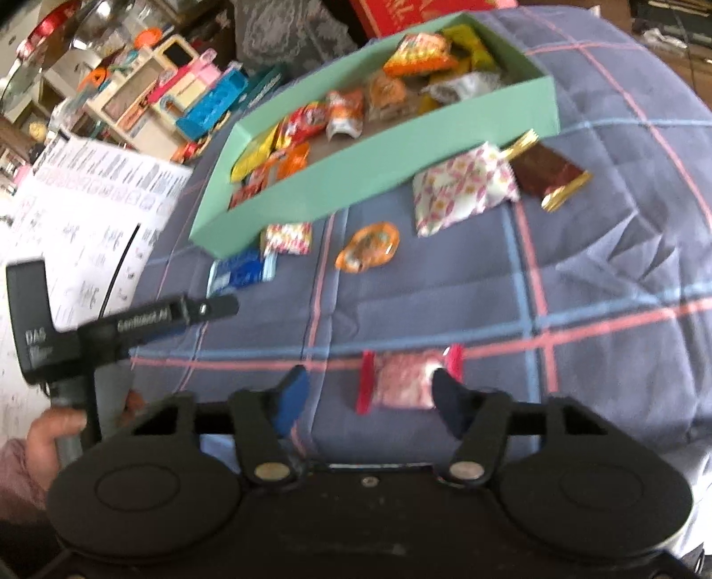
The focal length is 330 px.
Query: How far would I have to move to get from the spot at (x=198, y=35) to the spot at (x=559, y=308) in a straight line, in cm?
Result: 164.0 centimetres.
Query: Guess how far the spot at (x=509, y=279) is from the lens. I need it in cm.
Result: 19.5 centimetres.
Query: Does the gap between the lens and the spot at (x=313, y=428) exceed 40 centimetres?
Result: Nope.
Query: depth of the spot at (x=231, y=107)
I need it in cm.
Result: 90.1 centimetres.
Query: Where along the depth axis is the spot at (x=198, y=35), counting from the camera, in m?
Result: 0.972 metres.
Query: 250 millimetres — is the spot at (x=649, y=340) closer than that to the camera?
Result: Yep.
